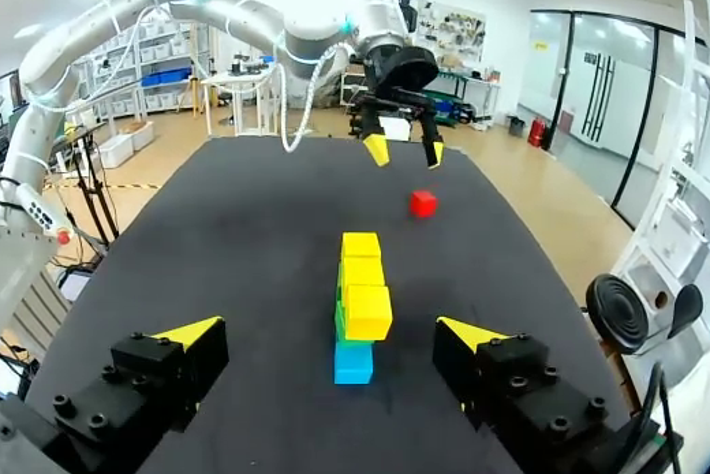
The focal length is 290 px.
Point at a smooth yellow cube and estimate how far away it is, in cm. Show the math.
Position in the image: (361, 271)
Endpoints: (340, 271), (382, 271)
Apparent size = 382 - 340 = 42 px
True size ~ 3.3 cm
Distance from the camera = focal length * true size / apparent size = 290 * 3.3 / 42 = 22.8 cm
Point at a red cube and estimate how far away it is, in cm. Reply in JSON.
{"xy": [423, 202], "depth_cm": 43.8}
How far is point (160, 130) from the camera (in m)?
3.04
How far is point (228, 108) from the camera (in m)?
3.69
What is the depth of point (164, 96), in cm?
363.9
